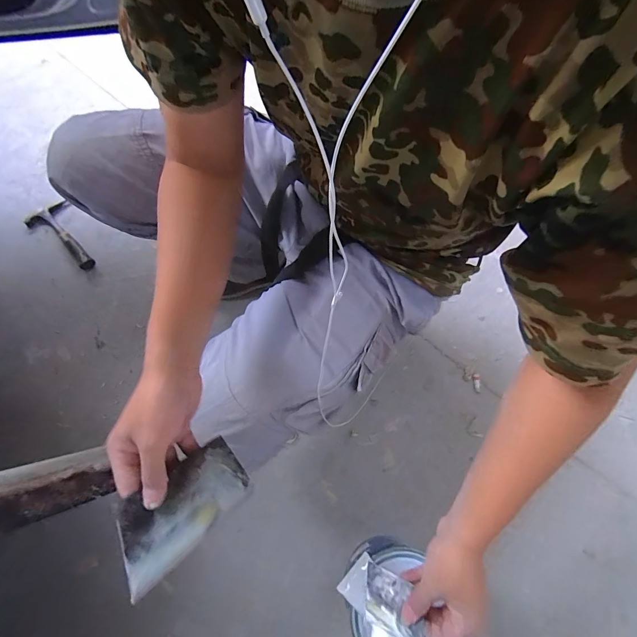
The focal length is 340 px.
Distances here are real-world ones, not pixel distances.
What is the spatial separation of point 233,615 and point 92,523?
0.936ft

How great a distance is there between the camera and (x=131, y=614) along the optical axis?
56.8 cm

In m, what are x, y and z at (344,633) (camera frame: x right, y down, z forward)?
(0.042, 0.511, 0.550)

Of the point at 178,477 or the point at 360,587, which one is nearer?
the point at 178,477

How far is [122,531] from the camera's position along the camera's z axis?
0.30 metres

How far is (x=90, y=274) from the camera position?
0.86 meters

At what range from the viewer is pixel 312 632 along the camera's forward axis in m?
0.56

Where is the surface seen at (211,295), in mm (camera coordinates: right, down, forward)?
(-117, -25, 370)

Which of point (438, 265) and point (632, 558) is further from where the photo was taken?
point (632, 558)

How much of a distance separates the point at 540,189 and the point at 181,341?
313 mm

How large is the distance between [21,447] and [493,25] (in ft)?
2.78

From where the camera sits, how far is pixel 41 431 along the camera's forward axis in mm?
648

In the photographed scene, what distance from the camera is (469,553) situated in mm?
365

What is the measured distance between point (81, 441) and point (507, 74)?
0.81 metres

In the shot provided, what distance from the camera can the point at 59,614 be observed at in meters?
0.51

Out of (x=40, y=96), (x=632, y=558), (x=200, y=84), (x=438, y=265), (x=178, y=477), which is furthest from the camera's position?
(x=40, y=96)

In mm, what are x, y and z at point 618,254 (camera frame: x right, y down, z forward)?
(160, -34, 180)

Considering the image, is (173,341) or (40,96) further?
(40,96)

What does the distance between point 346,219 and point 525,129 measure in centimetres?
25.7

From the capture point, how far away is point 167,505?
1.058 ft

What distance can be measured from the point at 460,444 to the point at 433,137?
615mm

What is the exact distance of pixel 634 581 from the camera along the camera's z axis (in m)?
0.55

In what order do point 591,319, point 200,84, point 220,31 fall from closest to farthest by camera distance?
point 591,319 → point 220,31 → point 200,84
